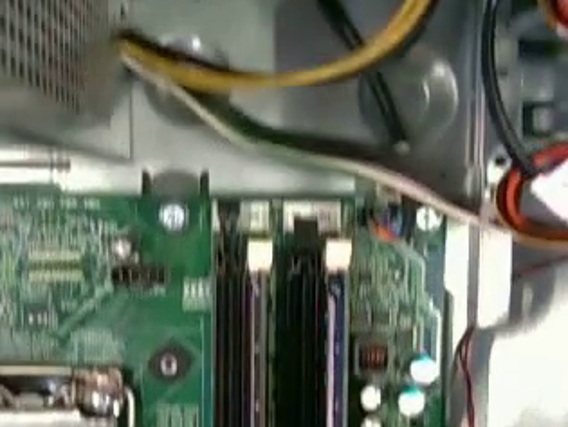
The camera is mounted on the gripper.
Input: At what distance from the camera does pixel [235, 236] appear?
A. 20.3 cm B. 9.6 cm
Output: A.
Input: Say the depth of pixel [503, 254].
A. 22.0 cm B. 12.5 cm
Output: A.
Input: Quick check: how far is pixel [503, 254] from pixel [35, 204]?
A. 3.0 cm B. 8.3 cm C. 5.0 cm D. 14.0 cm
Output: D.
